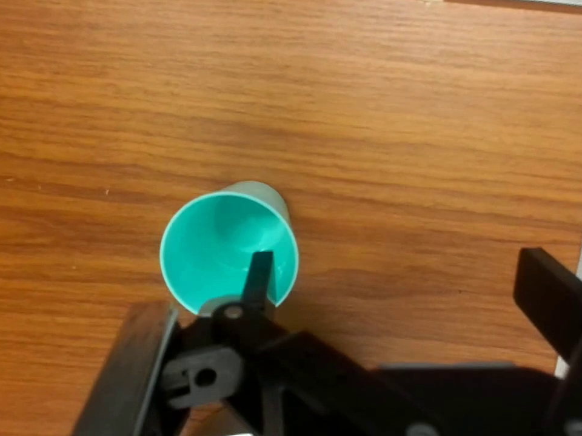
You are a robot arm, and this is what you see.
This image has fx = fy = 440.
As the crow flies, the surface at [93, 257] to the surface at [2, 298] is 54 mm.
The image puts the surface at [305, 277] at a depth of 229 mm.
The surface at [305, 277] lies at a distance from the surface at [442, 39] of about 133 mm.
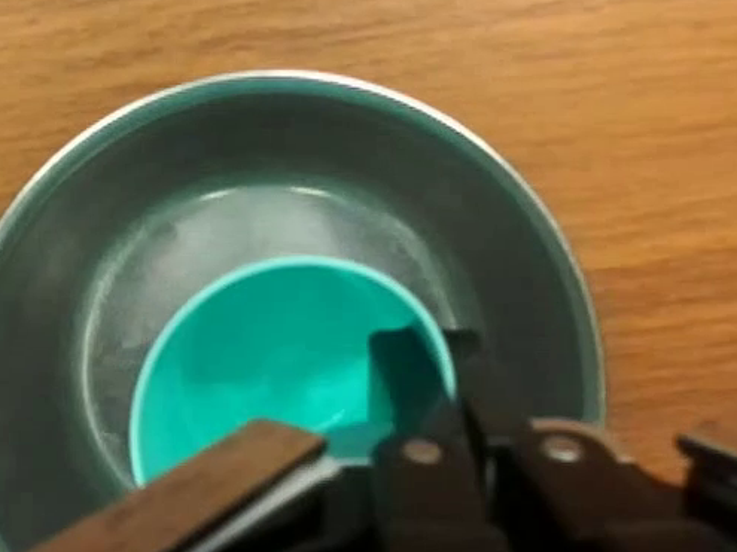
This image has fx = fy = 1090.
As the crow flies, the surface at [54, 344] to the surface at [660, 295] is 132 mm.
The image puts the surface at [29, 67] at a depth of 234 mm.
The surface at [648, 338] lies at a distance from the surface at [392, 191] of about 70 mm.
